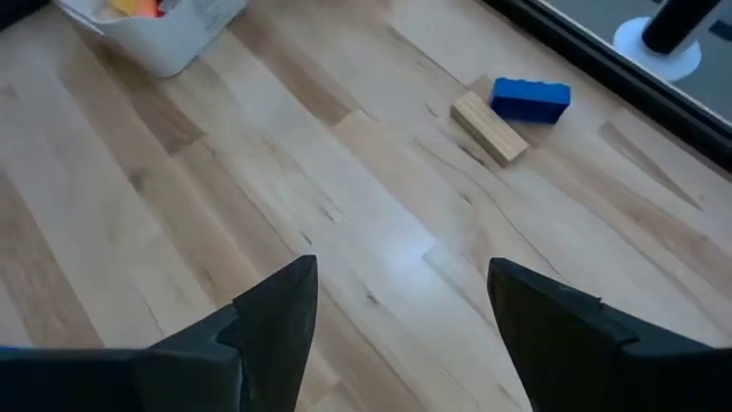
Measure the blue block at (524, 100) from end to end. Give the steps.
Actual span ≈ 6.5 cm
Endpoints: (491, 97), (568, 105)
Span in pixels = √((568 − 491)² + (105 − 97)²) = 77 px
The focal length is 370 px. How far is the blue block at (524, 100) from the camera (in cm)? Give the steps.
Distance from the camera = focal length × actual span ÷ span in pixels = 370 × 6.5 ÷ 77 = 31.2 cm
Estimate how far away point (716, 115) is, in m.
0.319
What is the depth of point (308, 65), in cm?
38.7
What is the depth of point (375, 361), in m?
0.283
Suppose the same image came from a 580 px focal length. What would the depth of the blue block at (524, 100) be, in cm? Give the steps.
Distance from the camera = focal length × actual span ÷ span in pixels = 580 × 6.5 ÷ 77 = 49.0 cm
